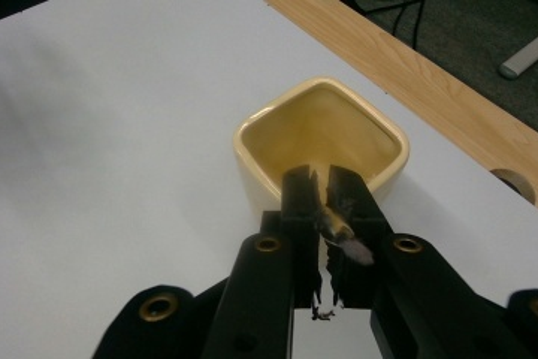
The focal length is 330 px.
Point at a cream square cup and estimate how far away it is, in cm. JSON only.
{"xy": [319, 129], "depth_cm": 24.7}
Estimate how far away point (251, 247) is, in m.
0.07
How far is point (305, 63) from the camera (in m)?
0.37
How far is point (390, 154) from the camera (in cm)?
20.0
